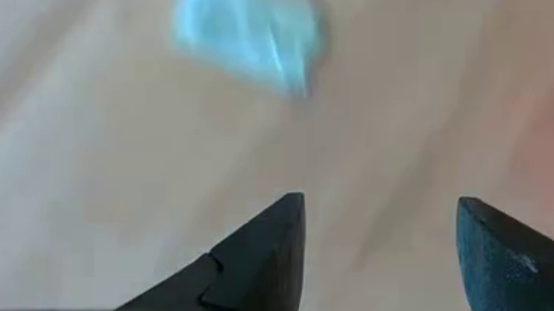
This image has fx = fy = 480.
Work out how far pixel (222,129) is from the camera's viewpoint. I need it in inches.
8.0 in
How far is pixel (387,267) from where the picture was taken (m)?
0.200 m
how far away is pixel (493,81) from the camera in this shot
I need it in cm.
19.3 cm
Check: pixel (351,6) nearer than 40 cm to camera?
yes
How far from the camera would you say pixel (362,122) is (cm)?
19.9 cm
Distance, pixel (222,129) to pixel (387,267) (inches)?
3.6 in
